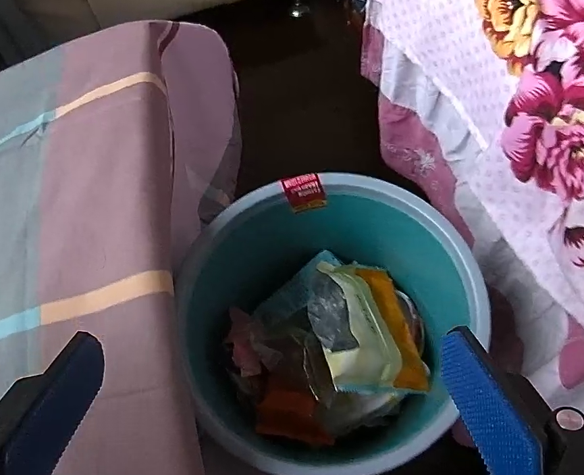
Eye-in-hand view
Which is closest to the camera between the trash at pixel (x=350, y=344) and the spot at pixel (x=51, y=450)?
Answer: the spot at pixel (x=51, y=450)
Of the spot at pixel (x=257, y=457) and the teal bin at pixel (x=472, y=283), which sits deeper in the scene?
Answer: the teal bin at pixel (x=472, y=283)
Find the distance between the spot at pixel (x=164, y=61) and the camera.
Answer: 420 mm
